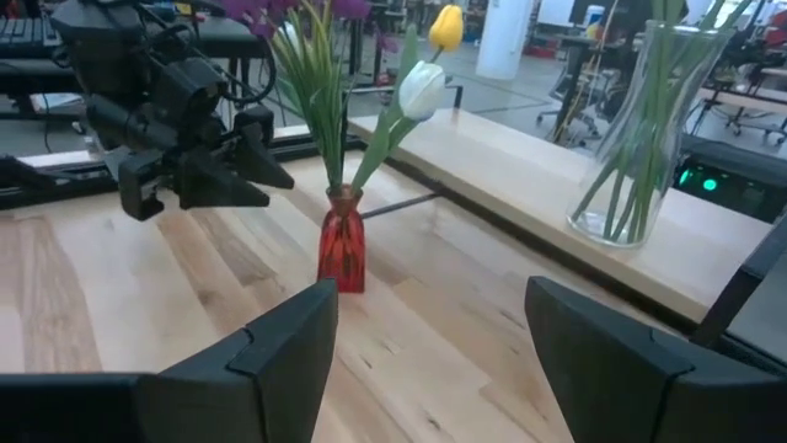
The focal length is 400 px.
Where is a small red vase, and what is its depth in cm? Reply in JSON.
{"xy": [342, 241], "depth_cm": 40.4}
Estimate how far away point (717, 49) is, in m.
0.231
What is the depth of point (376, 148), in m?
0.350
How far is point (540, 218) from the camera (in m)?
0.311
